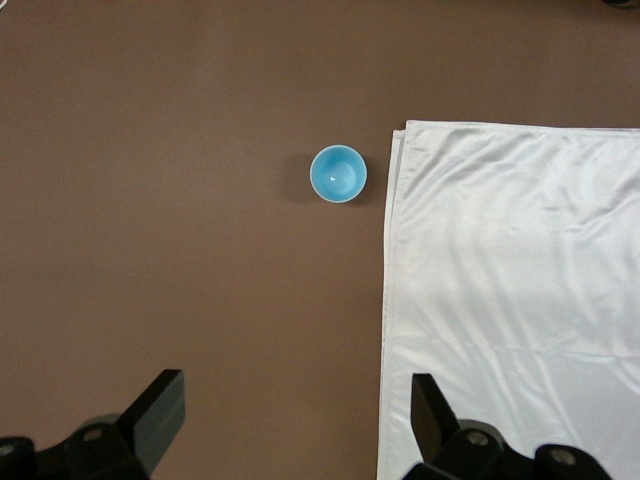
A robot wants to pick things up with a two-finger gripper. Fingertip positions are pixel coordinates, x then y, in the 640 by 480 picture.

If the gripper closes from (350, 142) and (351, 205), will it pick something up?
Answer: Yes

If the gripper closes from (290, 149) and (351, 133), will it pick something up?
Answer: No

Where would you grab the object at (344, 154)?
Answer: [[307, 181], [369, 168]]

